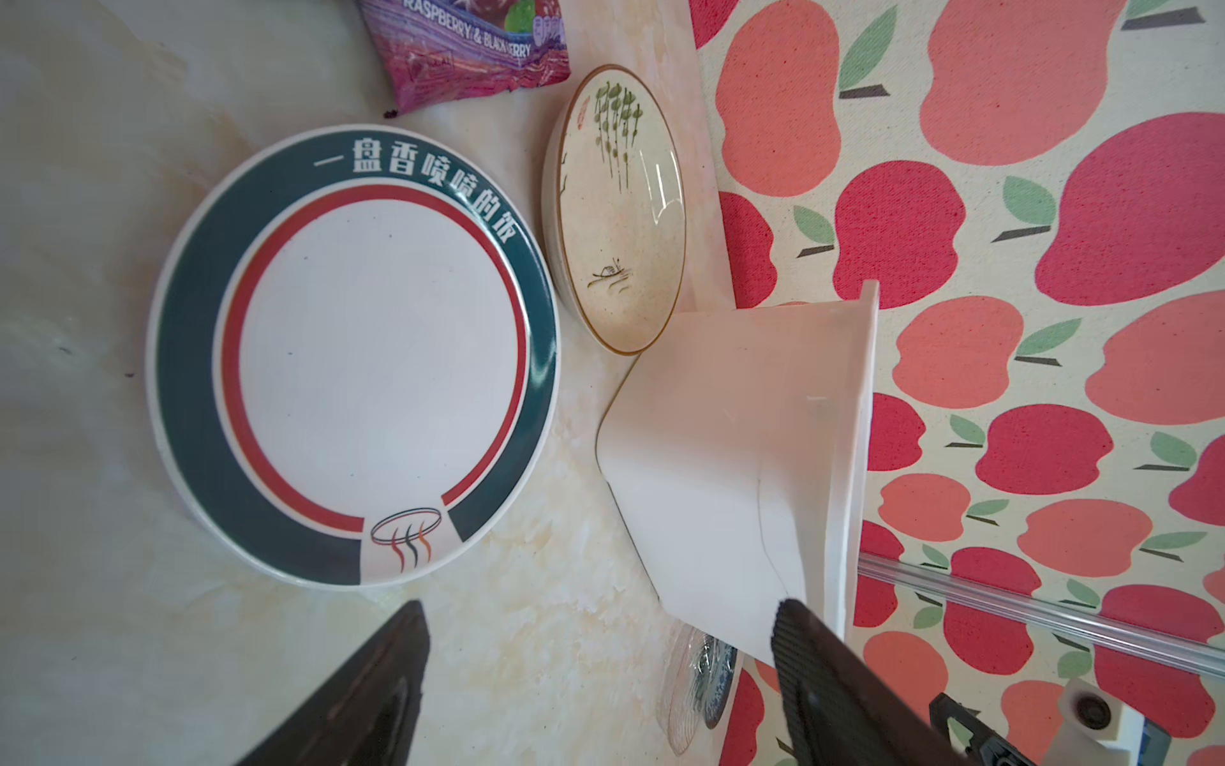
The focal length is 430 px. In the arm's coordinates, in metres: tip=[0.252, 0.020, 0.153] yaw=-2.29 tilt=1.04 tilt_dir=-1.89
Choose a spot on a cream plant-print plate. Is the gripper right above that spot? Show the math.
Cream plant-print plate: at (614, 195)
Spot straight below the gripper: (317, 490)
Gap right in the picture ≈ 0.215 m
Gap up in the picture ≈ 0.147 m
Picture right, in the arm's axes = (cos(yaw), sin(yaw)) = (cos(-2.29), sin(-2.29)) = (-0.659, -0.752)
Picture up, in the arm's axes = (-sin(yaw), cos(yaw)) = (0.752, -0.659)
Move = gap right · picture right + gap up · picture up = 0.215 · (-0.659, -0.752) + 0.147 · (0.752, -0.659) = (-0.031, -0.259) m
Goal = tip + move = (0.252, 0.020) + (-0.031, -0.259) = (0.221, -0.239) m
Length of the move = √((-0.031)² + (-0.259)²) = 0.261 m
Lined up (within 0.02 m)? 0.261 ≥ 0.02, so no
